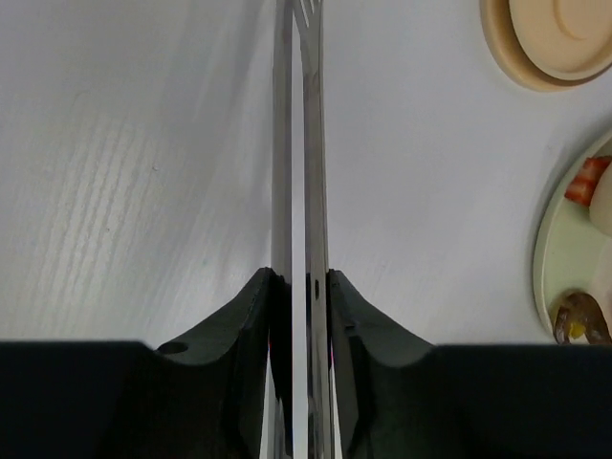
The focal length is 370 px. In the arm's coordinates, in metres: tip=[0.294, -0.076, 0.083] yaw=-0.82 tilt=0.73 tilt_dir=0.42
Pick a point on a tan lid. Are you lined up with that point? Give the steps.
Tan lid: pixel (564, 35)
Going straight down, the gripper lands at: (269, 243)
Gap right in the picture ≈ 0.186 m
Gap up in the picture ≈ 0.127 m
Picture right, in the arm's axes = (cos(yaw), sin(yaw)) = (cos(-0.82), sin(-0.82)) = (0.682, -0.731)
Picture up, in the arm's axes = (-sin(yaw), cos(yaw)) = (0.731, 0.682)
Move = gap right · picture right + gap up · picture up = 0.186 · (0.682, -0.731) + 0.127 · (0.731, 0.682) = (0.220, -0.049) m
New position = tip + move = (0.294, -0.076) + (0.220, -0.049) = (0.514, -0.125) m
Length of the move = √(0.220² + (-0.049)²) = 0.225 m
Lined up (within 0.02 m)? 0.225 ≥ 0.02, so no
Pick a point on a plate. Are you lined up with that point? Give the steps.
Plate: pixel (572, 255)
Going straight down, the gripper lands at: (269, 243)
Gap right in the picture ≈ 0.228 m
Gap up in the picture ≈ -0.019 m
Picture right, in the arm's axes = (cos(yaw), sin(yaw)) = (cos(-0.82), sin(-0.82)) = (0.682, -0.731)
Picture up, in the arm's axes = (-sin(yaw), cos(yaw)) = (0.731, 0.682)
Move = gap right · picture right + gap up · picture up = 0.228 · (0.682, -0.731) + (-0.019) · (0.731, 0.682) = (0.142, -0.180) m
New position = tip + move = (0.294, -0.076) + (0.142, -0.180) = (0.436, -0.256) m
Length of the move = √(0.142² + (-0.180)²) = 0.229 m
Lined up (within 0.02 m)? 0.229 ≥ 0.02, so no
